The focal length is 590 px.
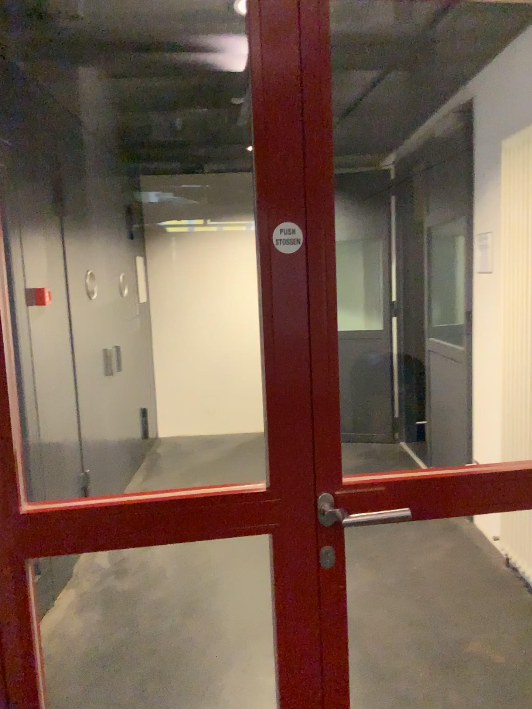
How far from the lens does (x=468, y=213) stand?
3.29 meters

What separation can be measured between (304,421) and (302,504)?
0.57 feet

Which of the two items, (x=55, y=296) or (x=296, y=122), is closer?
(x=296, y=122)

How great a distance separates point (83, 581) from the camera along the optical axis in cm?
306

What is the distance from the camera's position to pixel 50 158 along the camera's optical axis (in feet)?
10.5

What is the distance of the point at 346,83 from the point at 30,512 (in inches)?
113

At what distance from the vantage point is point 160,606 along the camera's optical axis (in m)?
2.80

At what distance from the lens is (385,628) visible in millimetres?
2523

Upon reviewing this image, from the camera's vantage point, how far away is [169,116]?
12.0 ft

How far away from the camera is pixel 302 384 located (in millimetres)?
1156

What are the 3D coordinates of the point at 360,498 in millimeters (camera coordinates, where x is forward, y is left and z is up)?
(1206, -195, -311)

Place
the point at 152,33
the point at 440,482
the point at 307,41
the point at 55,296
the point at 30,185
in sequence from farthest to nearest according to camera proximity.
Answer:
the point at 55,296, the point at 30,185, the point at 152,33, the point at 440,482, the point at 307,41

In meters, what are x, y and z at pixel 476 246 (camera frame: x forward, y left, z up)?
(3.13, -1.13, 0.53)

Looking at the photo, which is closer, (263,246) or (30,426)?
(263,246)

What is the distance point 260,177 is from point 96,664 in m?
2.15

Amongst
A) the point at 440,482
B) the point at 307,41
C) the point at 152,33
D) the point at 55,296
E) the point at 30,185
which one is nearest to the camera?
the point at 307,41

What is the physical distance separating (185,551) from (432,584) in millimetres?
1389

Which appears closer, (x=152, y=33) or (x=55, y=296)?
(x=152, y=33)

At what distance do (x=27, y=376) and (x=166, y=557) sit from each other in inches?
52.0

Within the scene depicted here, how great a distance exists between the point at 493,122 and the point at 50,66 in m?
2.14

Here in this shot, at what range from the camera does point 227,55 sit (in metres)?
2.65

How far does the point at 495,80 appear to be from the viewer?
286cm

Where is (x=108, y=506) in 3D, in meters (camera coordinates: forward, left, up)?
(1.14, 0.30, -0.31)
